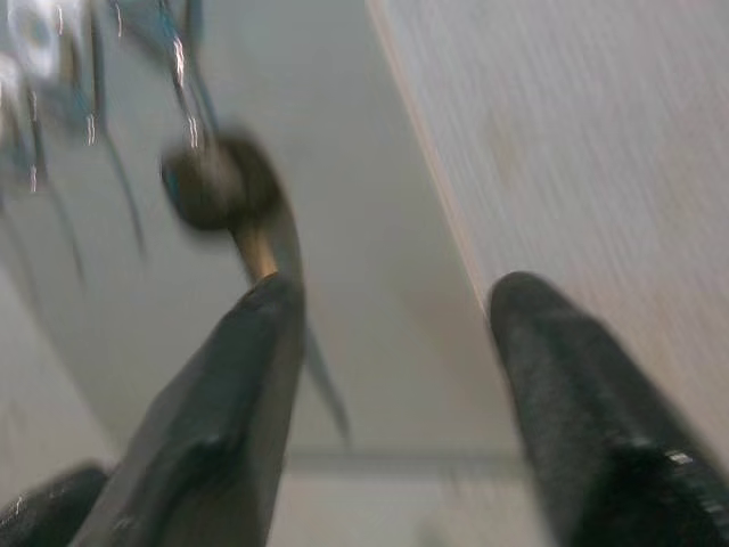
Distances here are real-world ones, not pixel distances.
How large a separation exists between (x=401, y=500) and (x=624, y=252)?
12.3 cm

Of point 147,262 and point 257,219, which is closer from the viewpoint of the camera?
point 257,219

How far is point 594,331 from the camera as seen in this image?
0.277ft

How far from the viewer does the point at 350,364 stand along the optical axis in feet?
0.49

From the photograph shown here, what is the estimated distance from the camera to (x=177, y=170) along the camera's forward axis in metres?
0.14

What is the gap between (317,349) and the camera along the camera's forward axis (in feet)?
0.50

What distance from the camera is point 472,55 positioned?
97 mm

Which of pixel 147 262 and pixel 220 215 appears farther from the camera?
pixel 147 262

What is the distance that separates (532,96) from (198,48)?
0.293ft

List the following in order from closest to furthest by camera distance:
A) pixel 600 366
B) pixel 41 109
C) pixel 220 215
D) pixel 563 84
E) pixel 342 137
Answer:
1. pixel 600 366
2. pixel 563 84
3. pixel 342 137
4. pixel 220 215
5. pixel 41 109

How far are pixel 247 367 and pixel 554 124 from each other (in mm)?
76

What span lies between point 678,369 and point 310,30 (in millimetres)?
113

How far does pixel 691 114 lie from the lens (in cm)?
8.3

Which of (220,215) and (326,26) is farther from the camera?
(220,215)

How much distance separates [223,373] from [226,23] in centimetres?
9.6

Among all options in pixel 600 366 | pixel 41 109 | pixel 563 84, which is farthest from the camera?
pixel 41 109

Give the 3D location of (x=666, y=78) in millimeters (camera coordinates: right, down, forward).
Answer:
(54, -34, 82)

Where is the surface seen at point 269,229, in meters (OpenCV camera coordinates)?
(-0.029, -0.012, 0.139)

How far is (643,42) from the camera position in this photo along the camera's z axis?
82 mm

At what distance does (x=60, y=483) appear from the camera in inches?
5.73

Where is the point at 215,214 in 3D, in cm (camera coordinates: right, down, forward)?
(-4.6, -1.7, 14.2)

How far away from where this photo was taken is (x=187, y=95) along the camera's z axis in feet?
0.44
